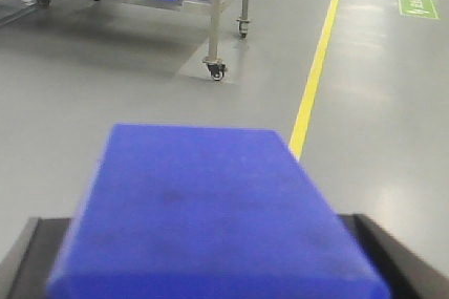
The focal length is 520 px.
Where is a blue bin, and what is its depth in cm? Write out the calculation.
Position in the image: (208, 263)
Endpoints: (60, 252), (362, 252)
Apparent size = 362 - 60 = 302 px
Actual size ≈ 4.3 cm
Depth = focal length · actual size / apparent size = 520 · 4.3 / 302 = 7.4 cm
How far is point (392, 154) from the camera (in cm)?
201.9
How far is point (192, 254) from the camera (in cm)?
7.4
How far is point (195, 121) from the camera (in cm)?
219.0
